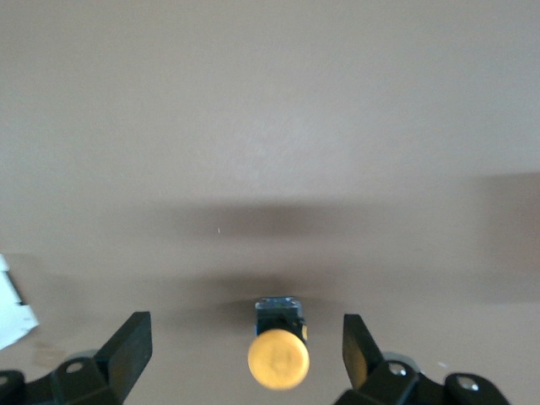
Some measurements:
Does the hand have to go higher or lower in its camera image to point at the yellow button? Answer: down
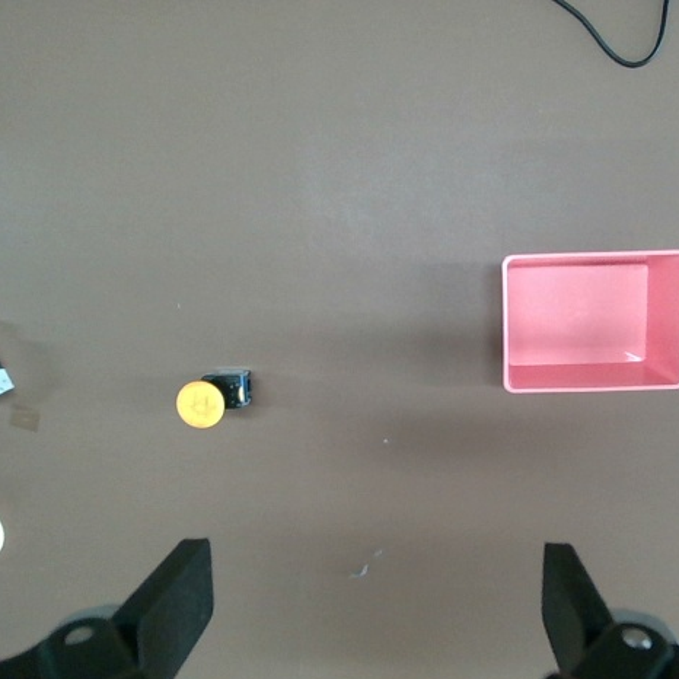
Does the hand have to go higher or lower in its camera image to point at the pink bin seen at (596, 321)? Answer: up
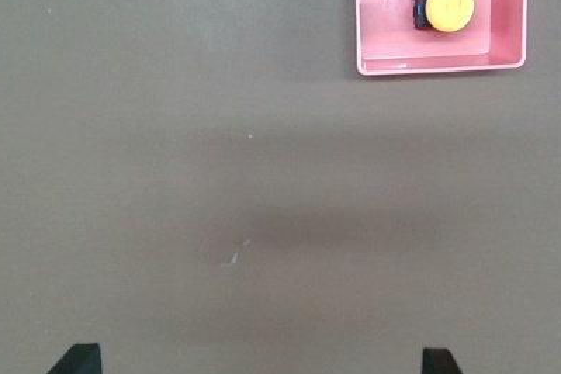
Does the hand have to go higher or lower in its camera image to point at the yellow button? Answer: up
